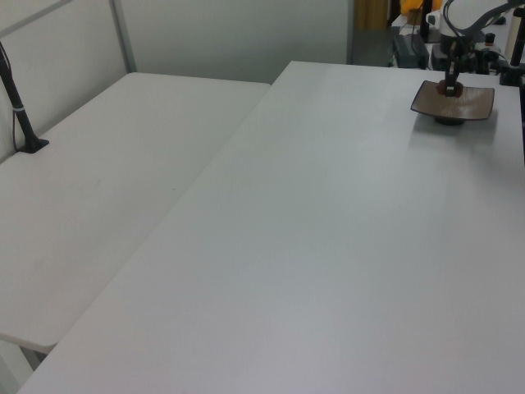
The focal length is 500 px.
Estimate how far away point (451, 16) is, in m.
1.097
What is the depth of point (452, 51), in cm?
126.0
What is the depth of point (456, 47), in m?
1.250
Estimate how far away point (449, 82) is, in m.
1.317
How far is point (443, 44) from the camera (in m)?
1.268
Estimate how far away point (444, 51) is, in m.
1.275
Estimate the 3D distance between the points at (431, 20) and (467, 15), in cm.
22.7
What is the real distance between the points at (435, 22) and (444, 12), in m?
0.058
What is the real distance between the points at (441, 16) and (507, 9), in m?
0.226
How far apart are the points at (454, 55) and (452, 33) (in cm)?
6.3
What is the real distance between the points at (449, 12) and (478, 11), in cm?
6.5
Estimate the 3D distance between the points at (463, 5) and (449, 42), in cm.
18.9
